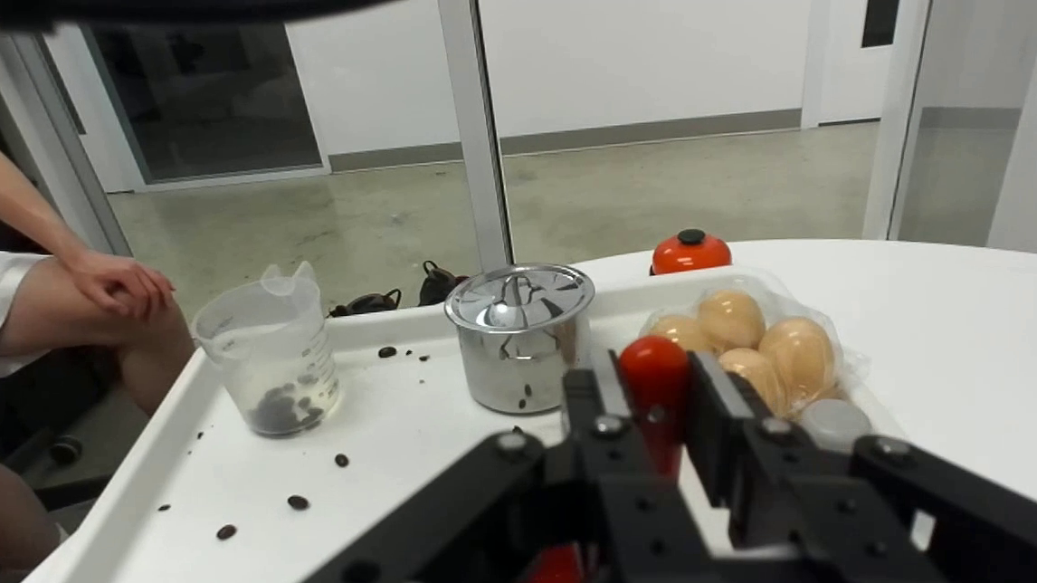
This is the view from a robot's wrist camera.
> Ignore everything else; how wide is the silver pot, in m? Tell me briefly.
0.081 metres, roughly.
